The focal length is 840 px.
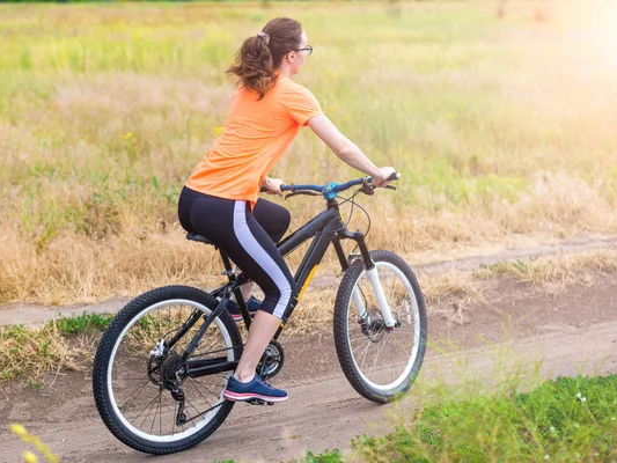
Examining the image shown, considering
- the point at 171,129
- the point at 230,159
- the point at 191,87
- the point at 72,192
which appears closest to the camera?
the point at 230,159

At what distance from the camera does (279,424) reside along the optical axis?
4.62 meters

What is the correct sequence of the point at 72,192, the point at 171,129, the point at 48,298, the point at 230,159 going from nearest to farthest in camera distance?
the point at 230,159, the point at 48,298, the point at 72,192, the point at 171,129

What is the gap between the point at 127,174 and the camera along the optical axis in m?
8.05

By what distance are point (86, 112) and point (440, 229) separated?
555cm

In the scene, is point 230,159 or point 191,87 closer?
point 230,159

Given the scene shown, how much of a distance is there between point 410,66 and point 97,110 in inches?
269

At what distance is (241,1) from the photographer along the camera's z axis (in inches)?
2000

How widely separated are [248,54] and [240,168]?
0.54 metres

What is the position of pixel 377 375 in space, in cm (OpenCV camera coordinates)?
(42, 88, 509)

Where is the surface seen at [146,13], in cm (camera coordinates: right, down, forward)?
(-696, -937, 3593)

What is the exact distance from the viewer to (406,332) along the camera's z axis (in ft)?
19.6

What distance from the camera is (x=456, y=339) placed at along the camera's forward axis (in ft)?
19.4

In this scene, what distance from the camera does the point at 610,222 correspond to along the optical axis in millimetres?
8041

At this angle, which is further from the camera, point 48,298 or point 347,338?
point 48,298

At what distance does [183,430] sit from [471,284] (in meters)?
3.00

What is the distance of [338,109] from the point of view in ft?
35.5

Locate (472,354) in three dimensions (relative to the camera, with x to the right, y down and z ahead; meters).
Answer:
(1.10, 0.82, 5.58)

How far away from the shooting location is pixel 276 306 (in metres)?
4.22

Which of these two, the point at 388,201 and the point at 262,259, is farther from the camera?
the point at 388,201

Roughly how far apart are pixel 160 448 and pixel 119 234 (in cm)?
319

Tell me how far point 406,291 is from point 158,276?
2.36 meters

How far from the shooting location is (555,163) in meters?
9.89
